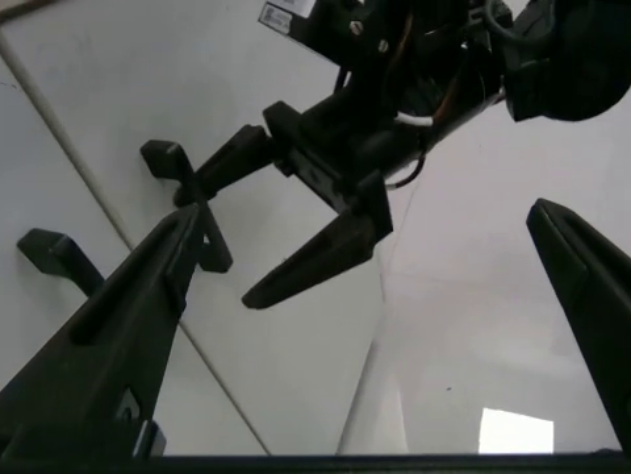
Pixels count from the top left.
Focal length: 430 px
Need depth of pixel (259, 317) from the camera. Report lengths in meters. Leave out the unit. 0.435
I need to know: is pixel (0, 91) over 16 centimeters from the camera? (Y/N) Y
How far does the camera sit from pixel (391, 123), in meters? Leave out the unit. 0.247
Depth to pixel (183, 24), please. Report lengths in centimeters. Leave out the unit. 31.0
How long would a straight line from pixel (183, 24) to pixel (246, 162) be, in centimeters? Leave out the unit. 11.7
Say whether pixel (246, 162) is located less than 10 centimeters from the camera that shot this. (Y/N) N
